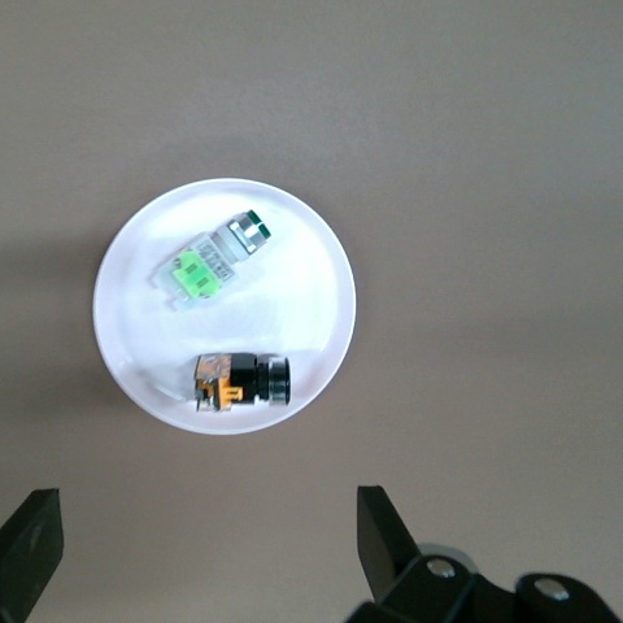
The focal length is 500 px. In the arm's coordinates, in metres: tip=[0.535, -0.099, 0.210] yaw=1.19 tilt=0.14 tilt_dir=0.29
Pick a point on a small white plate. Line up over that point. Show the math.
Small white plate: at (288, 305)
Spot straight below the gripper: (198, 330)
Offset right in the picture: about 0.066 m
Offset up in the picture: about 0.017 m
Picture right, in the arm's axes = (cos(yaw), sin(yaw)) = (cos(1.19), sin(1.19)) = (0.372, 0.928)
Picture up, in the arm's axes = (-sin(yaw), cos(yaw)) = (-0.928, 0.372)
Move = offset right * picture right + offset up * picture up = 0.066 * (0.372, 0.928) + 0.017 * (-0.928, 0.372) = (0.009, 0.068) m
Target = tip + move = (0.535, -0.099) + (0.009, 0.068) = (0.544, -0.031) m
Length of the move = sqrt(0.009^2 + 0.068^2) = 0.069 m
Lined up before the move (within 0.02 m)? 0.069 >= 0.02, so no
